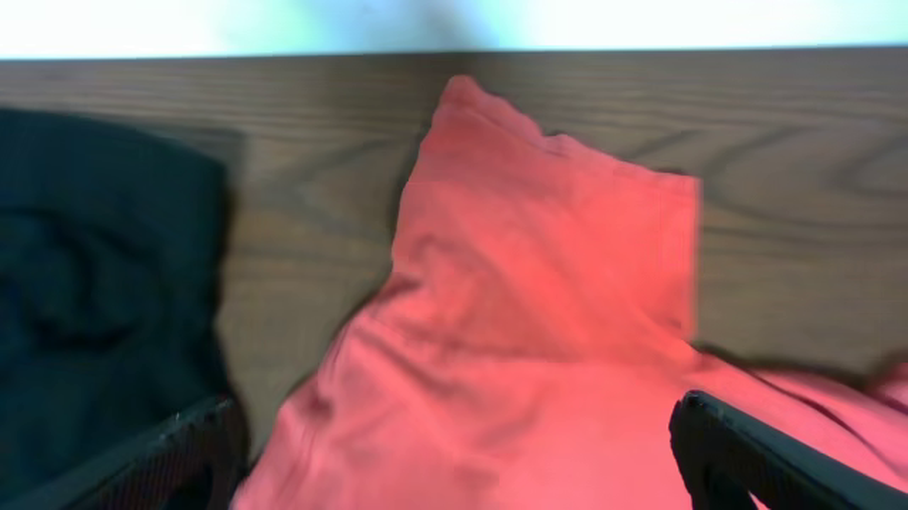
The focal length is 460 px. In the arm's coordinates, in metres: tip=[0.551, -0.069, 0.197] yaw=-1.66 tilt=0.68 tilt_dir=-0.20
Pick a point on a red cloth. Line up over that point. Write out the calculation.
Red cloth: at (505, 376)
Spot straight below the gripper: (427, 377)
Offset right in the image ≈ 0.049 m
Offset up in the image ≈ 0.001 m
Image right, in the arm's axes = (cos(yaw), sin(yaw)) = (cos(-1.66), sin(-1.66)) = (-0.089, -0.996)
Image up, in the arm's axes = (-sin(yaw), cos(yaw)) = (0.996, -0.089)
Move = offset right × image right + offset up × image up = 0.049 × (-0.089, -0.996) + 0.001 × (0.996, -0.089) = (-0.003, -0.049) m
Target = tip + move = (0.551, -0.069) + (-0.003, -0.049) = (0.548, -0.118) m
Distance to move = √((-0.003)² + (-0.049)²) = 0.049 m
Lined up before the move (within 0.02 m)? 0.049 ≥ 0.02, so no
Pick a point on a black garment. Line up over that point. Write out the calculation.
Black garment: at (111, 196)
Spot straight below the gripper: (427, 377)
Offset right in the image ≈ -0.197 m
Offset up in the image ≈ 0.105 m
Image right, in the arm's axes = (cos(yaw), sin(yaw)) = (cos(-1.66), sin(-1.66)) = (-0.089, -0.996)
Image up, in the arm's axes = (-sin(yaw), cos(yaw)) = (0.996, -0.089)
Move = offset right × image right + offset up × image up = -0.197 × (-0.089, -0.996) + 0.105 × (0.996, -0.089) = (0.122, 0.187) m
Target = tip + move = (0.551, -0.069) + (0.122, 0.187) = (0.673, 0.118) m
Distance to move = √(0.122² + 0.187²) = 0.223 m
Lined up before the move (within 0.02 m)? 0.223 ≥ 0.02, so no
